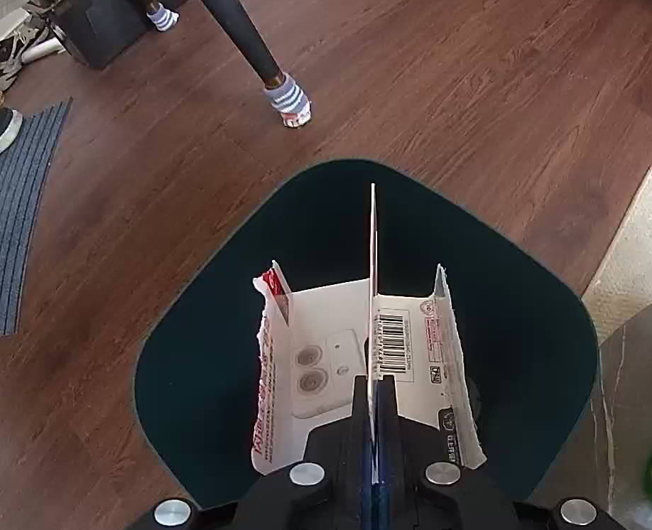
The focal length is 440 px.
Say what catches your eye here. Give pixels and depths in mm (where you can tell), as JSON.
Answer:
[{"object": "torn cardboard box", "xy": [332, 364]}, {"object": "open dark green trash bin", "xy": [204, 364], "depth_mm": 305}]

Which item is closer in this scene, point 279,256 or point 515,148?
point 279,256

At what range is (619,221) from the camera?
50.4 cm

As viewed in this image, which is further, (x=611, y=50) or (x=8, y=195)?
(x=8, y=195)

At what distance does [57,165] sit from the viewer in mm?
768

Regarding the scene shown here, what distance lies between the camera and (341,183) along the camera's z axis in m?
0.283

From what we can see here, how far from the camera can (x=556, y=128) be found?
58.2 centimetres

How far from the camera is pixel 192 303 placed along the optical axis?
0.865 ft

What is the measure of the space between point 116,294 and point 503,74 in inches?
28.18

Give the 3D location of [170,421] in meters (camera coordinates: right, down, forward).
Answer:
(-0.101, 0.098, 0.252)

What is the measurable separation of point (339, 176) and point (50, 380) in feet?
1.942

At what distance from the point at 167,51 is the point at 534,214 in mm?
814

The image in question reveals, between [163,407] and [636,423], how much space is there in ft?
1.250

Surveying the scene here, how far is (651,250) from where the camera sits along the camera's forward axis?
47.5cm

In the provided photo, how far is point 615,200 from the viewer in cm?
51.7

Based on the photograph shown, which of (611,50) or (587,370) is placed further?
(611,50)

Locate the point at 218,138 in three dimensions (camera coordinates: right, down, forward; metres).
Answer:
(-0.182, -0.210, 0.692)

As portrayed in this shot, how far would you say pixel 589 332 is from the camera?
0.650 feet
